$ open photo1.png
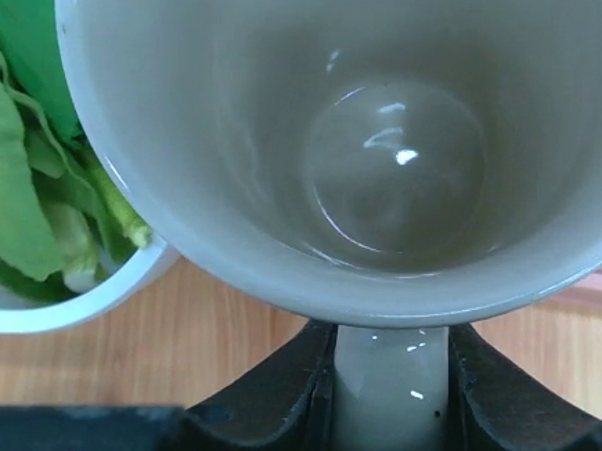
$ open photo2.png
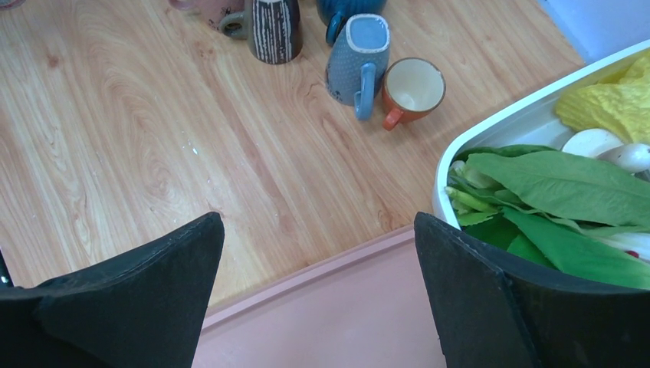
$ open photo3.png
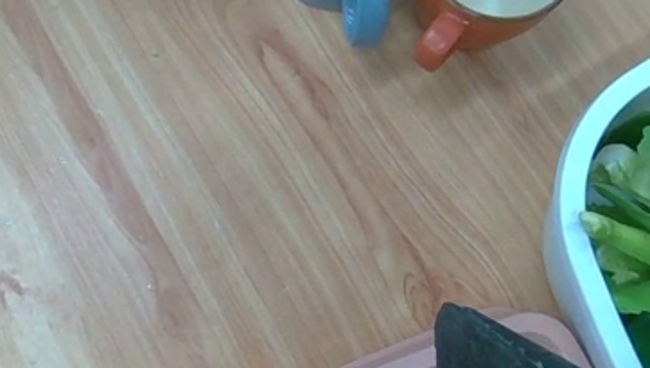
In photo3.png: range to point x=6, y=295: 31.7 centimeters.
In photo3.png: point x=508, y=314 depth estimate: 34.0 centimeters.
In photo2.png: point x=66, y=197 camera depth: 34.3 centimeters.
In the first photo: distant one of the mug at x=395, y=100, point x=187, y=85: The mug at x=395, y=100.
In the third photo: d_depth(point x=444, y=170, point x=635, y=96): 7.0 centimeters.
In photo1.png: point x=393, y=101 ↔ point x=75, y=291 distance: 16.9 centimeters.
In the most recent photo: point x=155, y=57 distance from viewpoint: 35.4 centimeters.
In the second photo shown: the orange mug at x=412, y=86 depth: 34.4 centimeters.
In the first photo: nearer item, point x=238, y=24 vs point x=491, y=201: Point x=238, y=24.
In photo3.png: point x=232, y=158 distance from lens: 34.7 centimeters.
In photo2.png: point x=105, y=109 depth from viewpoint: 36.8 centimeters.
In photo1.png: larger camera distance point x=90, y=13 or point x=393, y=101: Point x=393, y=101.
